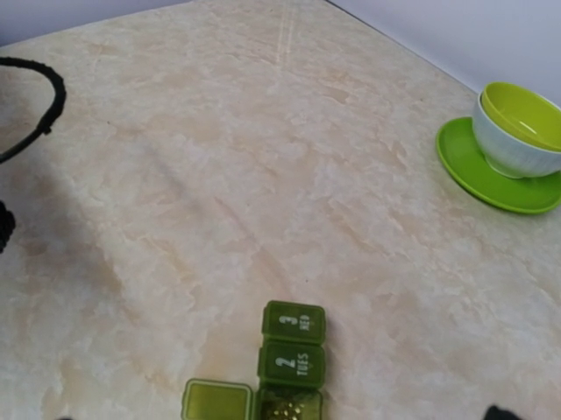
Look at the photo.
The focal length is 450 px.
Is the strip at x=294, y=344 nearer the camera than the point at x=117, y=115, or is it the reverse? The strip at x=294, y=344
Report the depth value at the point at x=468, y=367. 0.303 meters
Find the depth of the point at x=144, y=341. 0.294 meters
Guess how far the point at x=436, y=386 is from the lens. 0.291 meters
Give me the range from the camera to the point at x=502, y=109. 0.460 meters
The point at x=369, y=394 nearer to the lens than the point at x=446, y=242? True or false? True
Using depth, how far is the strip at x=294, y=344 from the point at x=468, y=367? 0.135 meters
